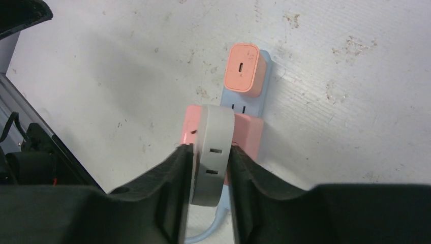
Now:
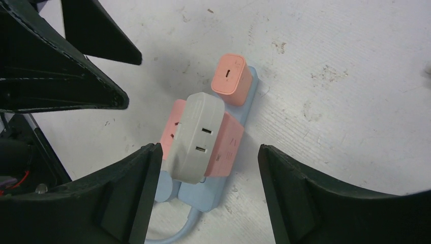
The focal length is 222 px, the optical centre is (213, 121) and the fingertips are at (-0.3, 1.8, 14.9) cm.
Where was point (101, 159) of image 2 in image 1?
[121, 162]
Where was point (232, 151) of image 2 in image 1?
[253, 150]
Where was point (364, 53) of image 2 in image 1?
[396, 15]
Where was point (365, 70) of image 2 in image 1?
[398, 37]
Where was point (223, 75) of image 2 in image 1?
[236, 70]
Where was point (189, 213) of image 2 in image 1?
[217, 208]
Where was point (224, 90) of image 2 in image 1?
[239, 87]
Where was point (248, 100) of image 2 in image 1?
[264, 88]
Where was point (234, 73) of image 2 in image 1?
[247, 66]
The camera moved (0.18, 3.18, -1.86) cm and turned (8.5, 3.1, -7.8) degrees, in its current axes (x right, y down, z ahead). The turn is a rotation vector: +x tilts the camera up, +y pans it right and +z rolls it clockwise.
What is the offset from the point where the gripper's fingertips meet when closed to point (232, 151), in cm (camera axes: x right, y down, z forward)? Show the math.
In image 1: (253, 150)
Lens distortion: small
With the camera's turn undone = (253, 150) rotated by (-8.5, -3.1, 7.8) degrees = (235, 189)
Parallax in y = 189 - 151 = 38 px
Pixels from centre = 189 - 121 = 68 px
Depth = (focal length * move down - pixels from centre * move ahead) / parallax = (222 * 3.18 - 68 * (-1.86)) / 38 = (705.96 - (-126.48)) / 38 = 832.44 / 38 = 21.9 cm
Right of the camera = (x - centre x) * depth / focal length = (232 - 213) * 21.9 / 222 = 1.9 cm
Down from the camera = (y - centre y) * depth / focal length = (151 - 121) * 21.9 / 222 = 3.0 cm
From the fingertips = (right, down, depth) - fingertips = (1.9, 3.0, 21.9) - (-0.3, 1.8, 14.9) = (2.2, 1.2, 7.0) cm
Is that point where the fingertips would close? no
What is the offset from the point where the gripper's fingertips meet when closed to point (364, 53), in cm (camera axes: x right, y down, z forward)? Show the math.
In image 1: (396, 15)
Lens distortion: small
With the camera's turn undone = (396, 15) rotated by (-8.5, -3.1, 7.8) degrees = (378, 79)
Parallax in y = 79 - 53 = 26 px
Pixels from centre = 79 - 121 = -42 px
Depth = (focal length * move down - pixels from centre * move ahead) / parallax = (222 * 3.18 - (-42) * (-1.86)) / 26 = (705.96 - 78.12) / 26 = 627.84 / 26 = 24.1 cm
Right of the camera: about 16.6 cm
Down from the camera: about -7.6 cm
From the fingertips = (right, down, depth) - fingertips = (16.6, -7.6, 24.1) - (-0.3, 1.8, 14.9) = (16.9, -9.4, 9.2) cm
Is that point where the fingertips would close? no
